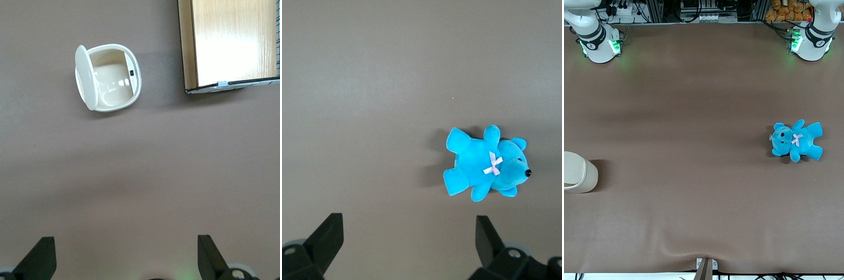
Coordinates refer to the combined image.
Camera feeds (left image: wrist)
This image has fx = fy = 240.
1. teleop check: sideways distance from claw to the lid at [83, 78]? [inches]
Left: 4.4in.
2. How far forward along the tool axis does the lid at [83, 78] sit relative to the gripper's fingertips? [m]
0.343m.
